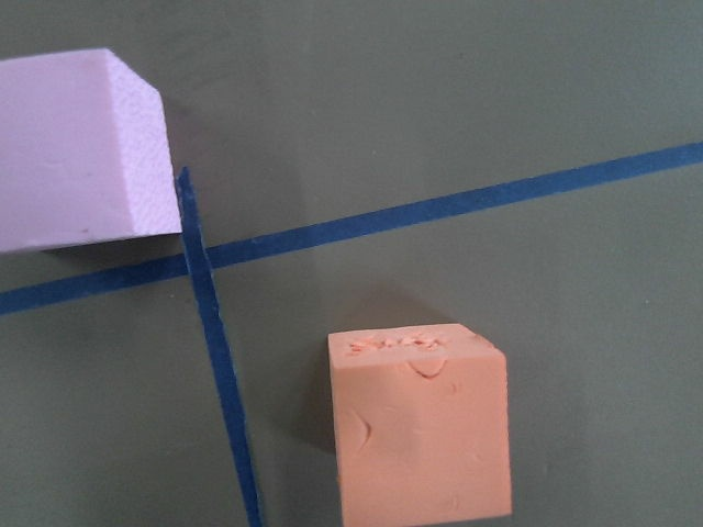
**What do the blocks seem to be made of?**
Soft foam

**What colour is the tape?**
Blue

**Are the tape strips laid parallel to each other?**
No, the tape strips cross each other.

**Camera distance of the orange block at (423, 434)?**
About 17.8 centimetres.

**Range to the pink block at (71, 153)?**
About 16.2 centimetres.

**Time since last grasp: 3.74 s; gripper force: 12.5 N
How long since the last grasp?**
It has been 3.74 s since the last grasp.

